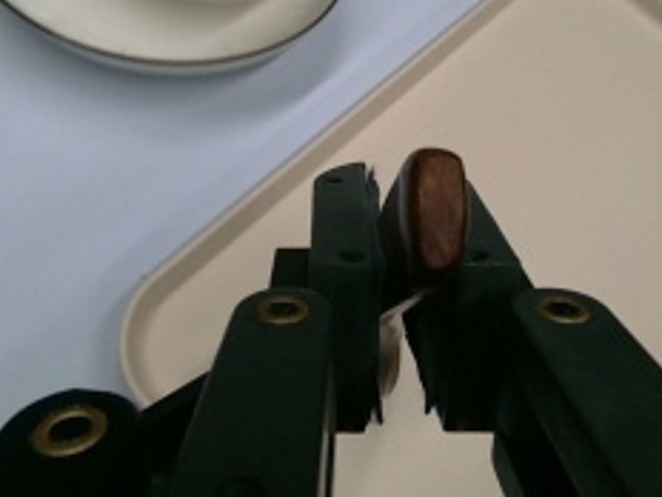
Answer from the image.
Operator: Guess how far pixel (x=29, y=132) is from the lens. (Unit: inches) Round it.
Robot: 10
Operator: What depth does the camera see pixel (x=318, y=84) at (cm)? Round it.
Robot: 31
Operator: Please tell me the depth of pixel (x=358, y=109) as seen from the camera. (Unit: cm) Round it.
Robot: 29
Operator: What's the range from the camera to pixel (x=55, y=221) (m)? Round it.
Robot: 0.25
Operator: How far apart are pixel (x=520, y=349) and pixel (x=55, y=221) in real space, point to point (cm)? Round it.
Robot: 22
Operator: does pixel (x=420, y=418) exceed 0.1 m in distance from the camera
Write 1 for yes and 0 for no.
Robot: 1
